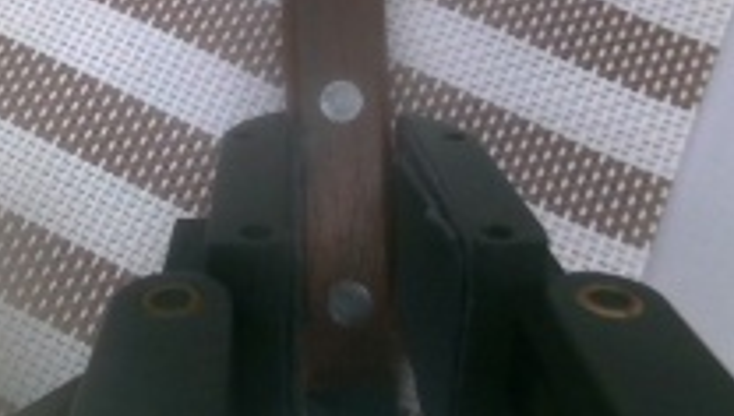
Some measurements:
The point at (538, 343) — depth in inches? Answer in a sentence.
The depth is 3 inches.
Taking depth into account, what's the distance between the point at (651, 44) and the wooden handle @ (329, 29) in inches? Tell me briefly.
Just about 2 inches.
